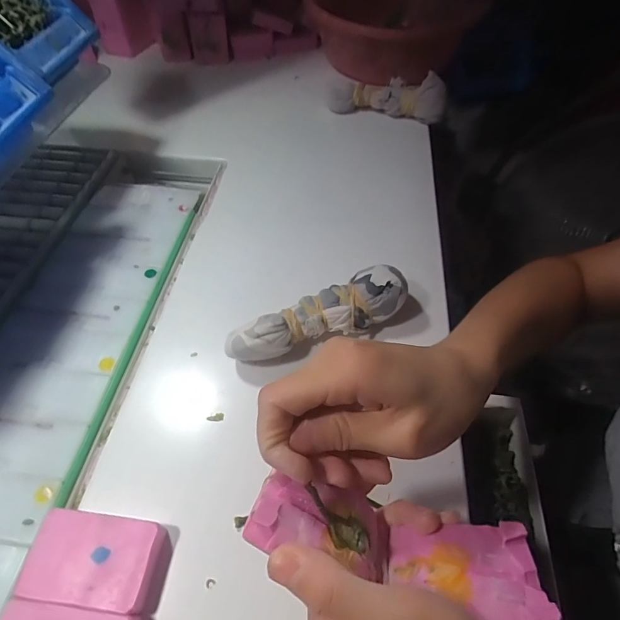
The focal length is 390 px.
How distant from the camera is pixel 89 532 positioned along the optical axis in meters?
0.233

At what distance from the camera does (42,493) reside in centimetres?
25.4

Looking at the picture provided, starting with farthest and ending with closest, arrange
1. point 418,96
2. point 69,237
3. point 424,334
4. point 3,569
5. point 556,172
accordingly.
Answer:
point 556,172
point 418,96
point 69,237
point 424,334
point 3,569

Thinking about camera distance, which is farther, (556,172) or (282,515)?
(556,172)

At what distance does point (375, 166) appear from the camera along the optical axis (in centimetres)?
62.1

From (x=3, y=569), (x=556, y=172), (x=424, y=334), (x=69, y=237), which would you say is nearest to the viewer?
(x=3, y=569)

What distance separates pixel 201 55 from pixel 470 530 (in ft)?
2.423

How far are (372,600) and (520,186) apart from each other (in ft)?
3.158

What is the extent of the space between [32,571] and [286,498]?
6.44 inches

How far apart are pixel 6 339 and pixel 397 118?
0.503 metres

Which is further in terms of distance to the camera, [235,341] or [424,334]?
[424,334]

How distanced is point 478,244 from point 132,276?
0.796 metres

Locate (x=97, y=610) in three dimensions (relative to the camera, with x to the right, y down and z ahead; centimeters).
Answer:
(-11.4, 16.1, 21.1)

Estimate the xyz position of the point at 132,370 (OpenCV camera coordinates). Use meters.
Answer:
(-0.145, 0.049, 0.321)

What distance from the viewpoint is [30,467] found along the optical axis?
26.5 centimetres

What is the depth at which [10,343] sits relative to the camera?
32.2 centimetres

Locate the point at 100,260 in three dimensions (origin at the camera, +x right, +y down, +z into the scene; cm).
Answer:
(-20.1, -4.7, 37.7)

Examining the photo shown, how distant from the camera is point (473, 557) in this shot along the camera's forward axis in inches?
7.44

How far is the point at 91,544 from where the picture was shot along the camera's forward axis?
23.0 cm

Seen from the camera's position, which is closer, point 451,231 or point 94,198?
point 94,198

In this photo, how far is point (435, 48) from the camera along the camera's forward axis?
0.520 metres

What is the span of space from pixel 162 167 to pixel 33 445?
13.78 inches

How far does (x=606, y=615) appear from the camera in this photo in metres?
0.287
